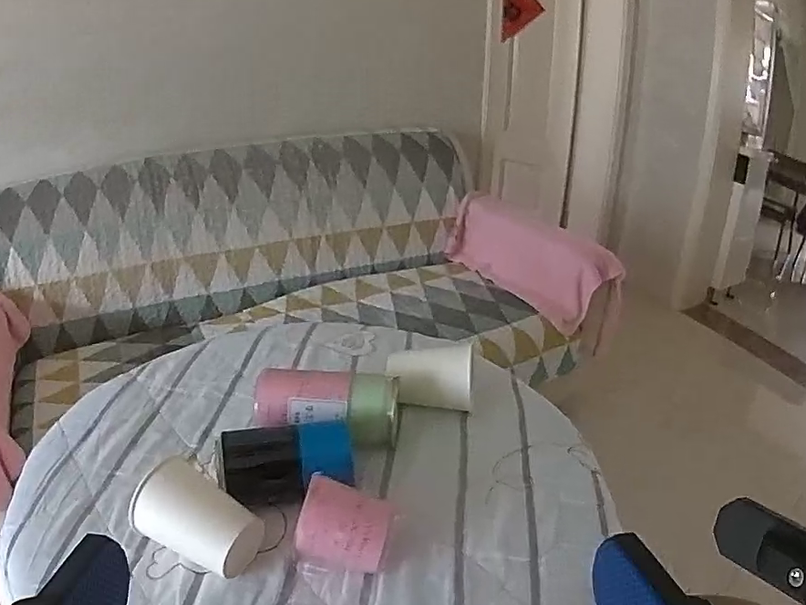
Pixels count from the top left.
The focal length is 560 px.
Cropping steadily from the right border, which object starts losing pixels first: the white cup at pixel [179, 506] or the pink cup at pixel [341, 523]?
The pink cup
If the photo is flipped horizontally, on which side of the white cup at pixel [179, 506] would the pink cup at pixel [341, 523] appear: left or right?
Left
